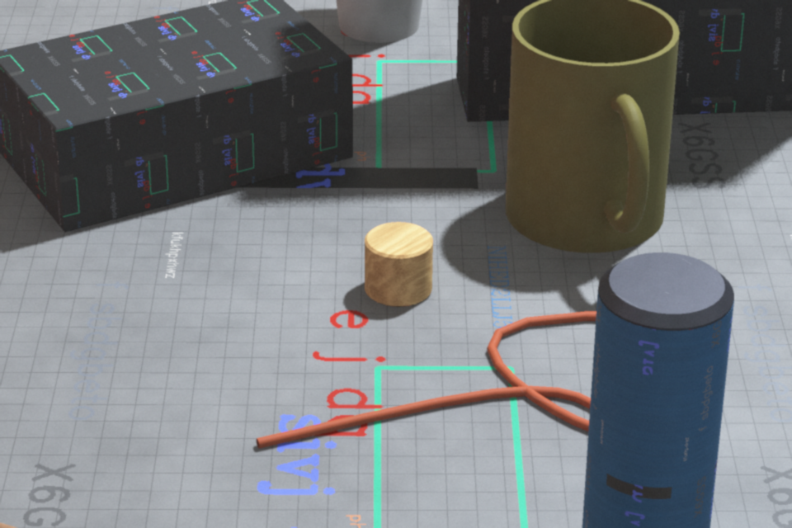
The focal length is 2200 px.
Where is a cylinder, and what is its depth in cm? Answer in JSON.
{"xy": [398, 264], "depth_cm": 107.3}
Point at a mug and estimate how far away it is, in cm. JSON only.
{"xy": [590, 122], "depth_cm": 109.2}
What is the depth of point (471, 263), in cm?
112.2
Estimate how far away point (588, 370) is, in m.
1.04
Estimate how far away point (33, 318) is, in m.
1.08
